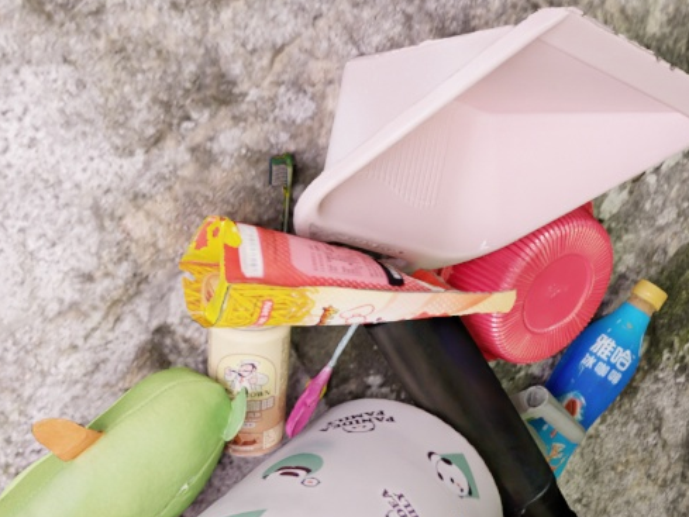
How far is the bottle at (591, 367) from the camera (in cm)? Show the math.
Opposite edges: (658, 286), (540, 447)
Real span ≈ 18.6 cm
Apparent span = √((658 - 540)² + (447 - 286)²) = 200 px
Focal length ≈ 1290 px
Depth = focal length × real span / apparent span = 1290 × 18.6 / 200 = 120.0 cm
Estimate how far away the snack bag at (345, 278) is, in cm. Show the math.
Opposite edges: (183, 293), (515, 293)
Real span ≈ 22.7 cm
Apparent span = 515 - 183 = 332 px
Depth = focal length × real span / apparent span = 1290 × 22.7 / 332 = 88.2 cm
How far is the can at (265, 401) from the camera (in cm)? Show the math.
Opposite edges: (249, 328), (245, 457)
Real span ≈ 9.4 cm
Apparent span = √((249 - 245)² + (457 - 328)²) = 129 px
Depth = focal length × real span / apparent span = 1290 × 9.4 / 129 = 94.0 cm
